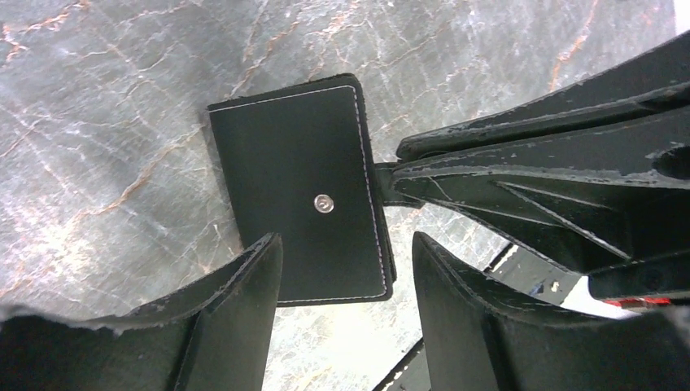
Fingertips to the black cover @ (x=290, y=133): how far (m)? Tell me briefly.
From the end effector fingertips to the black cover @ (x=290, y=133) it is 0.052 m.
